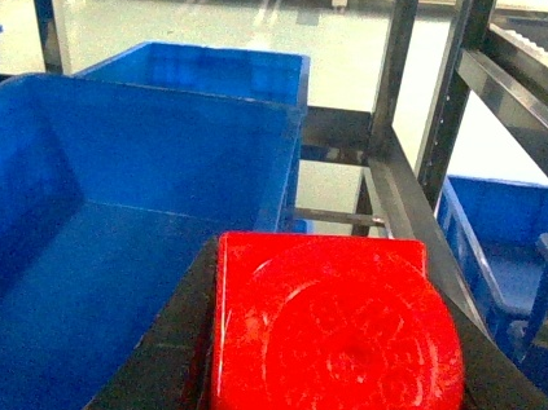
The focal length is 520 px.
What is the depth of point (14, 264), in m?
0.54
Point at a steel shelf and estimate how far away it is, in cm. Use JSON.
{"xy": [400, 75], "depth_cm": 94.5}
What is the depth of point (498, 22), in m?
0.94
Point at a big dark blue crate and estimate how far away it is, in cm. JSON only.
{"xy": [26, 232], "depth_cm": 58.1}
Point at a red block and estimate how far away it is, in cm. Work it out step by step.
Location: (331, 347)
Edges: (214, 334), (456, 334)
Size in the image = 456 - 214 = 242 px
Physical size ≈ 3.1 cm
Distance = focal length * physical size / size in the image = 520 * 3.1 / 242 = 6.7 cm
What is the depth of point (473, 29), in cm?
85.9
